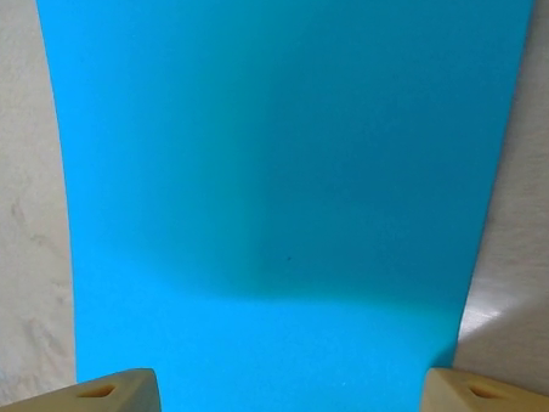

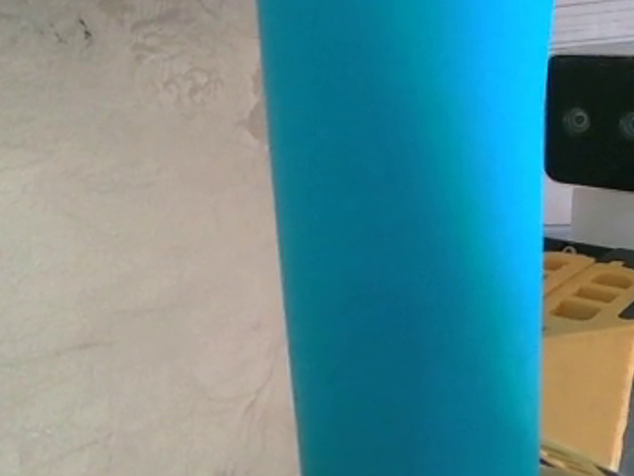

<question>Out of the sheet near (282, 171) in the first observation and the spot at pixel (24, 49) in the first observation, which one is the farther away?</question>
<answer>the spot at pixel (24, 49) in the first observation</answer>
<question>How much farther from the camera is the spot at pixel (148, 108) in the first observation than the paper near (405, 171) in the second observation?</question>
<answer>2.1 inches</answer>
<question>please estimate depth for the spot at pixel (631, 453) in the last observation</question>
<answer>6.3 inches</answer>
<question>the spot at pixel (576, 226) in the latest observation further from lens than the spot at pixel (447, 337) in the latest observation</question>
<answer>yes</answer>
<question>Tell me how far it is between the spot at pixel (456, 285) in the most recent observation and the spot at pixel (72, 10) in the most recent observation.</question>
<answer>12.3 inches</answer>
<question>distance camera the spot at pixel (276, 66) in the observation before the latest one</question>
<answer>3.4 inches</answer>
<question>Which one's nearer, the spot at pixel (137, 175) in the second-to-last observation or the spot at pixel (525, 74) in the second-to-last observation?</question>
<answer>the spot at pixel (525, 74) in the second-to-last observation</answer>
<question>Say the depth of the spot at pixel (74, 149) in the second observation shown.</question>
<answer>13.0 inches</answer>
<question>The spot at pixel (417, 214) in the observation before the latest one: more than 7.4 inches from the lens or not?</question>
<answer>no</answer>
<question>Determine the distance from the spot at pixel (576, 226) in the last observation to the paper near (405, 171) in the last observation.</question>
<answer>7.3 inches</answer>
